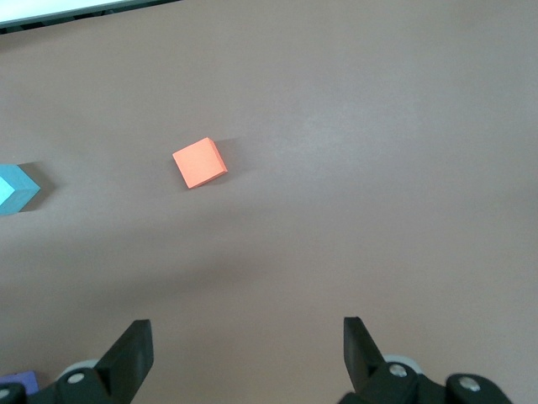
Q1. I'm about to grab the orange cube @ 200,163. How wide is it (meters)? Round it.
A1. 0.07 m

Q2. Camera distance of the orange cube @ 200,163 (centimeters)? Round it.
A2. 51 cm

